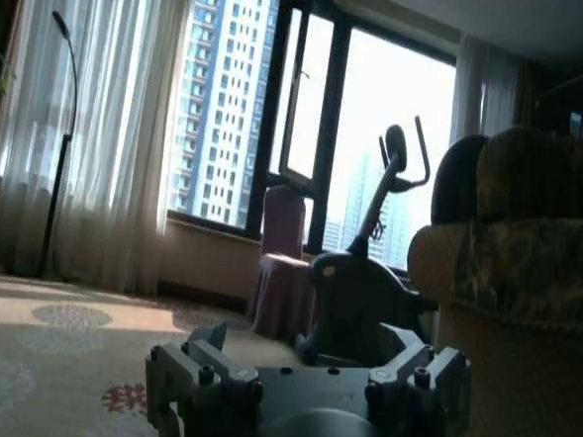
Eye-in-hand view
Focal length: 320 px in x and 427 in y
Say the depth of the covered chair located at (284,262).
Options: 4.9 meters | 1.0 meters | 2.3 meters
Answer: 2.3 meters
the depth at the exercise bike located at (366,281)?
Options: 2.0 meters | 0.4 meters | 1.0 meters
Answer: 2.0 meters
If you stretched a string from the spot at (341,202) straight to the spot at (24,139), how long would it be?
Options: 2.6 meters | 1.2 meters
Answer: 2.6 meters
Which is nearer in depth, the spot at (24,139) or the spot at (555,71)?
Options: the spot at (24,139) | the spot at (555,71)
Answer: the spot at (24,139)
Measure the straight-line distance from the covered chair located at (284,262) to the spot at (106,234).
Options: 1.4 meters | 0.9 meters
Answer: 1.4 meters
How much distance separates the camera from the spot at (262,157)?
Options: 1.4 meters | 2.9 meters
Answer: 2.9 meters
